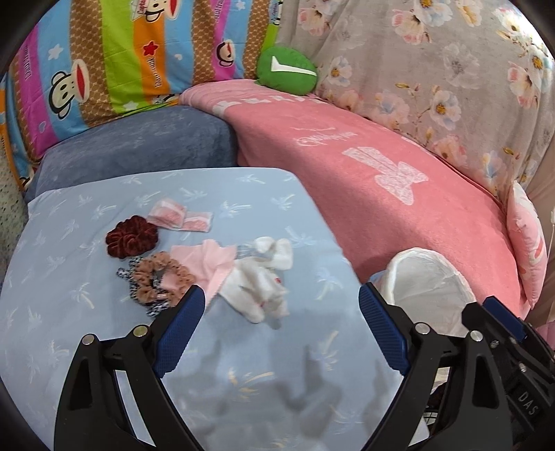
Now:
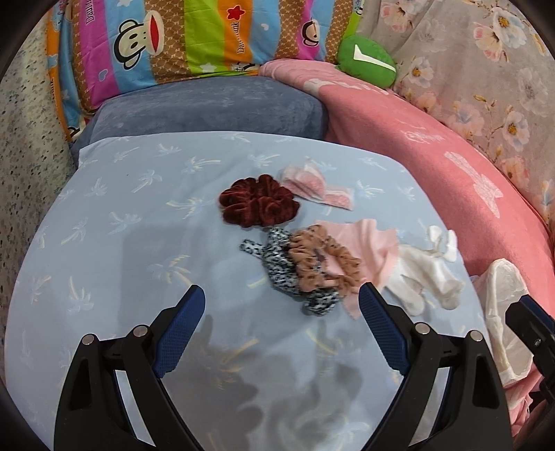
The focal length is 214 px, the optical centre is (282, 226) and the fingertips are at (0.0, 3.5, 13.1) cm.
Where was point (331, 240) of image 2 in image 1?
[174, 262]
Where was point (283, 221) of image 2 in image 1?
[144, 250]
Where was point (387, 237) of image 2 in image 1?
[229, 252]
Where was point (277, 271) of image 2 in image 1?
[132, 289]
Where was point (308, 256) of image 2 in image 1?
[142, 277]
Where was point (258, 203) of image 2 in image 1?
[123, 240]
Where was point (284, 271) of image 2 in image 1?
[136, 288]
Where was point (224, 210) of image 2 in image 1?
[107, 248]
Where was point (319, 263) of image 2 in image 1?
[158, 281]
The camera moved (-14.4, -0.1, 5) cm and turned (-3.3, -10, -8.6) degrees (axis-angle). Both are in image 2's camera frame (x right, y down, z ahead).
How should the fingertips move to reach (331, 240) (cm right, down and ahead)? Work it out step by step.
In image 1: (174, 262)
Lens distortion: too large to triangulate
Estimated depth: about 20.8 cm
Right of the camera: about 4.9 cm
Down from the camera: about 1.3 cm
Offset = (right, down, depth) - fingertips = (4.9, 1.3, 20.8) - (0.0, 3.5, 13.1) = (4.9, -2.2, 7.7) cm
Between the fingers? no
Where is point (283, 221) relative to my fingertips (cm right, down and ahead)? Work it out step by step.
In image 1: (144, 250)
Lens distortion: too large to triangulate
Estimated depth: about 21.8 cm
Right of the camera = (x - centre x) * depth / focal length = (283 - 282) * 21.8 / 214 = 0.1 cm
Down from the camera = (y - centre y) * depth / focal length = (221 - 226) * 21.8 / 214 = -0.5 cm
Offset = (right, down, depth) - fingertips = (0.1, -0.5, 21.8) - (0.0, 3.5, 13.1) = (0.1, -4.0, 8.7) cm
Between the fingers? no
